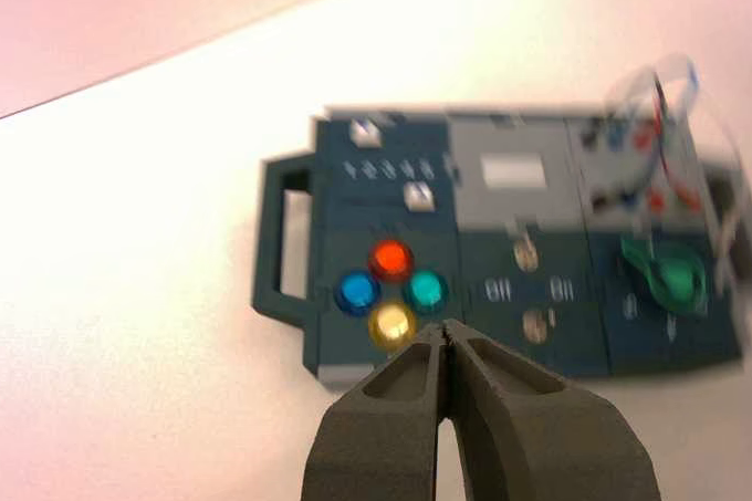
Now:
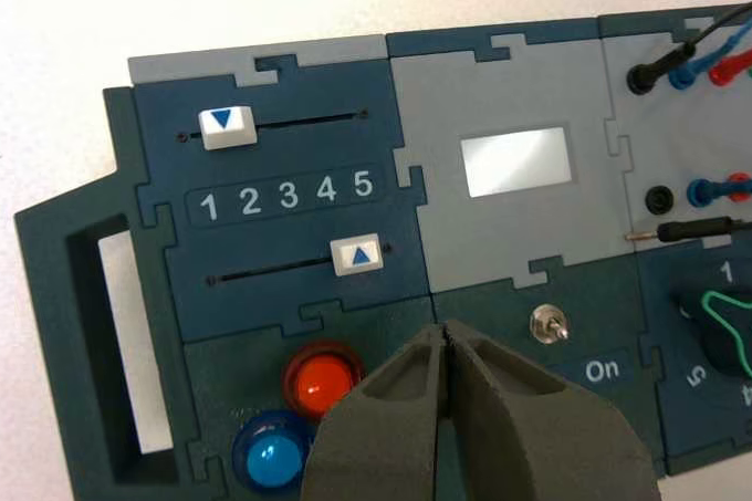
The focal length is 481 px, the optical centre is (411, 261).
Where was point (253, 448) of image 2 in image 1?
[348, 281]
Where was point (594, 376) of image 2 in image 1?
[556, 297]
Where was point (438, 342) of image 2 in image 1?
on the gripper
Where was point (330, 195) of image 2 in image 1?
[411, 175]
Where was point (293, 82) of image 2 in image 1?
[403, 128]
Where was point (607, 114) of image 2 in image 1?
[568, 157]
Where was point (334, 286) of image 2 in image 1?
[405, 216]
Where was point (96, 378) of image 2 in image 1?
[278, 240]
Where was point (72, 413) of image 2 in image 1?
[263, 251]
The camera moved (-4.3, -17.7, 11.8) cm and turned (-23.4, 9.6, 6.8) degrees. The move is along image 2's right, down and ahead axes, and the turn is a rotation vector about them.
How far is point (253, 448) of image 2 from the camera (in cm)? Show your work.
Match in image 1: (348, 281)
Lens distortion: small
Corrected for the turn = (348, 281) rotated by (23.4, -9.6, -6.8) degrees = (246, 87)
Parallax in y = 87 - 448 = -361 px
Pixels from centre = 87 - 261 = -174 px
Depth = (focal length * move down - pixels from centre * move ahead) / parallax = (481 * (-17.7) - (-174) * 11.8) / (-361) = (-8513.7 - (-2053.2)) / (-361) = -6460.5 / (-361) = 17.9 cm
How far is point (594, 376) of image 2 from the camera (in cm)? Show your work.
Match in image 1: (556, 297)
Lens distortion: small
Corrected for the turn = (556, 297) rotated by (23.4, -9.6, -6.8) degrees = (468, 83)
Parallax in y = 83 - 376 = -293 px
Pixels from centre = 83 - 261 = -178 px
Depth = (focal length * move down - pixels from centre * move ahead) / parallax = (481 * (-17.7) - (-178) * 11.8) / (-293) = (-8513.7 - (-2100.4)) / (-293) = -6413.3 / (-293) = 21.9 cm
